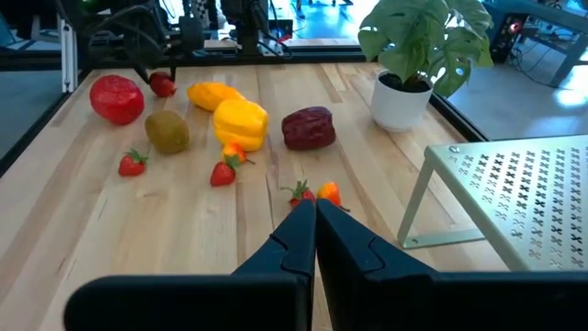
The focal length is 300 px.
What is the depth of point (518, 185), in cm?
23.9
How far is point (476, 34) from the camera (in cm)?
37.9
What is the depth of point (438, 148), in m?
0.27
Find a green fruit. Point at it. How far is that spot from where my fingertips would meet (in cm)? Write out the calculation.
Where the fingertips would meet: at (321, 215), depth ≈ 10.9 cm
Green fruit: at (166, 127), depth ≈ 43.8 cm
Ahead = object depth − fingertip depth = 43.8 − 10.9 = 32.9 cm
Right of the fingertips ≈ -19.5 cm
Down from the fingertips ≈ -7.2 cm
Total distance = √(ahead² + right² + down²) = √(32.9² + (-19.5)² + (-7.2)²) = 38.9 cm
